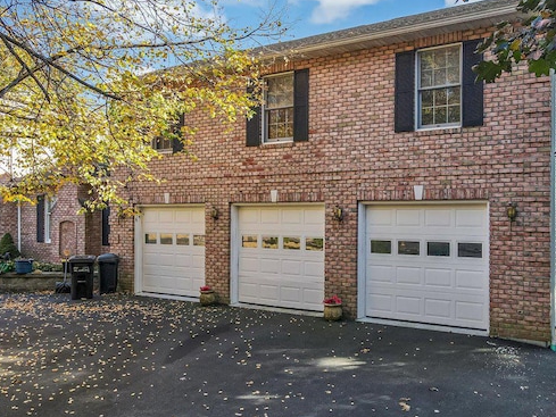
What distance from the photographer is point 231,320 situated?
9027mm

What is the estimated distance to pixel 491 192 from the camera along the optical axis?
24.4 ft

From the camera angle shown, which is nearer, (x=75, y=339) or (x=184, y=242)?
(x=75, y=339)

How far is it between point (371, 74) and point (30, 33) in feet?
18.6

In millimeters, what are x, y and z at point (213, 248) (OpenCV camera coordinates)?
(-1485, 915, 10660)

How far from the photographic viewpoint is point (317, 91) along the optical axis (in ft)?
30.5

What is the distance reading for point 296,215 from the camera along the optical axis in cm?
973

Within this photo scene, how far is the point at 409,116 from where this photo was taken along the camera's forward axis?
8.24m

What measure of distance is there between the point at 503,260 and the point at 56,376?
684cm

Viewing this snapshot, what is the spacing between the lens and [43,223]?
59.0ft

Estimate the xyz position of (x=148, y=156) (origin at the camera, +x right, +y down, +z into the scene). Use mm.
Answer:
(-2284, -928, 8195)

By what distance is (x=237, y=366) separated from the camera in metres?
6.41

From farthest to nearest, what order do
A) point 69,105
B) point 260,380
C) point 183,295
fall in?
1. point 183,295
2. point 69,105
3. point 260,380

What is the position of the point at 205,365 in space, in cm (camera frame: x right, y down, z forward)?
(-101, 219, 649)

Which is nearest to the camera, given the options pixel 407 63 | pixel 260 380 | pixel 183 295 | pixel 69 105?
pixel 260 380

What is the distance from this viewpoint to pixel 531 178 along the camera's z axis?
712 centimetres

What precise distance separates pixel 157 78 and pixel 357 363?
5674 millimetres

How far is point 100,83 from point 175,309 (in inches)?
208

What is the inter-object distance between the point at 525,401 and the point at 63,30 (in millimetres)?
7248

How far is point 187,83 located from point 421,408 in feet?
22.3

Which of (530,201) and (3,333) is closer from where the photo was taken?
(530,201)

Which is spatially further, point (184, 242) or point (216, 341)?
point (184, 242)

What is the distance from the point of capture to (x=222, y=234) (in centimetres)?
1053
